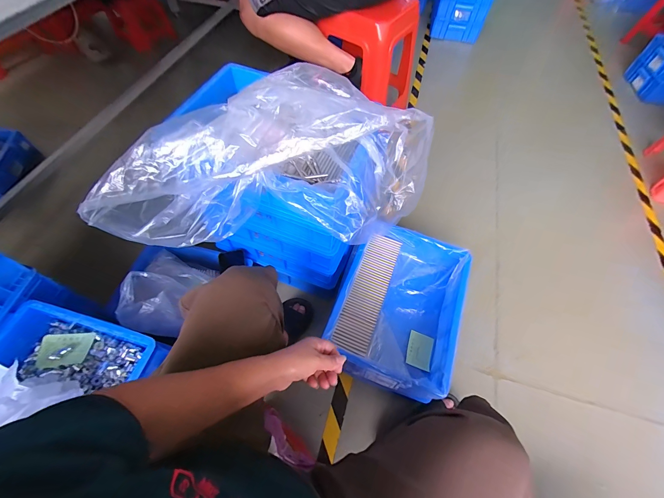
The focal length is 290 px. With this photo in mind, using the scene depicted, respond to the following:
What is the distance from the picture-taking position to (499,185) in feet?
3.90

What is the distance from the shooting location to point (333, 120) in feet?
1.47

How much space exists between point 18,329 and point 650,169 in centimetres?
223.0

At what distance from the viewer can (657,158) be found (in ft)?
4.22

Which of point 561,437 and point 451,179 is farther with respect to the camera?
point 451,179

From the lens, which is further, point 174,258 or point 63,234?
point 63,234

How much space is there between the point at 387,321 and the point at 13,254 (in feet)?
4.06

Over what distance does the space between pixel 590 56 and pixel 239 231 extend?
225.4 centimetres

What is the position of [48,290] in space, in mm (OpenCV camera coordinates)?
(-637, 94, 657)

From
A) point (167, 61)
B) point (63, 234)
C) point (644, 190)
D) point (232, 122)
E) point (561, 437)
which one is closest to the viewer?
point (232, 122)

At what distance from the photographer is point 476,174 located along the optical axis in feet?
4.16

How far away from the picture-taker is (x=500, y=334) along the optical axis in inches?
36.06

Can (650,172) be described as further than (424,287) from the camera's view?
Yes

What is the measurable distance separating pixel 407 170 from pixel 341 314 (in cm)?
38.5

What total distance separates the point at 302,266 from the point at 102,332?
1.564 ft

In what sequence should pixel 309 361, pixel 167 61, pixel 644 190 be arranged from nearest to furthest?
pixel 309 361, pixel 644 190, pixel 167 61

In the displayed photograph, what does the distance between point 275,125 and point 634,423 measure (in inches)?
47.91

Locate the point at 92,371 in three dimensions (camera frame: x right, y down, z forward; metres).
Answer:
(-0.479, 0.246, 0.585)

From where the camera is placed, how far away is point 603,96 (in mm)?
1537

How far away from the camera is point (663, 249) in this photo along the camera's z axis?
41.68 inches

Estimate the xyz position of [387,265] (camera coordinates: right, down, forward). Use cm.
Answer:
(16.1, 4.7, 84.8)

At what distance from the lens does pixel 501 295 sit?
976mm

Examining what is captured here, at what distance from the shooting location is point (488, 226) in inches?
44.37
